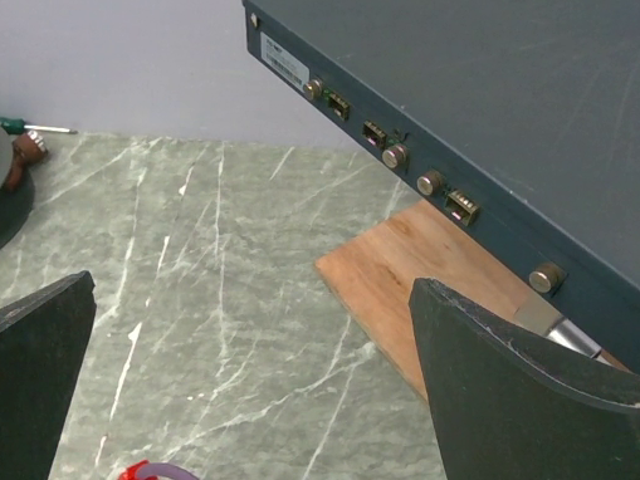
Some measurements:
For this image, determine the depth of the wooden board at 406,261. Reply in plain English.
Answer:
23.3 inches or so.
For this image, determine the depth of the large dark-grey metal box at 543,84. Reply in plain English.
Answer:
11.3 inches or so.
For this image, determine the depth of the point at 291,388. Reply in plain English.
Answer:
20.3 inches or so.
For this image, determine the depth of the point at 594,475. Reply in plain English.
Answer:
2.7 inches or so.
For this image, determine the depth of the point at 73,215. Reply in plain English.
Answer:
24.8 inches or so.
For this image, determine the depth of the point at 518,223. Reply in plain English.
Answer:
9.7 inches or so.
please estimate depth for the point at 28,339
Reply in plain English.
Answer:
It's roughly 4.2 inches from the lens.
The point at 210,86 or the point at 337,4, which one's closer? Reply in plain English.
Answer:
It's the point at 337,4.
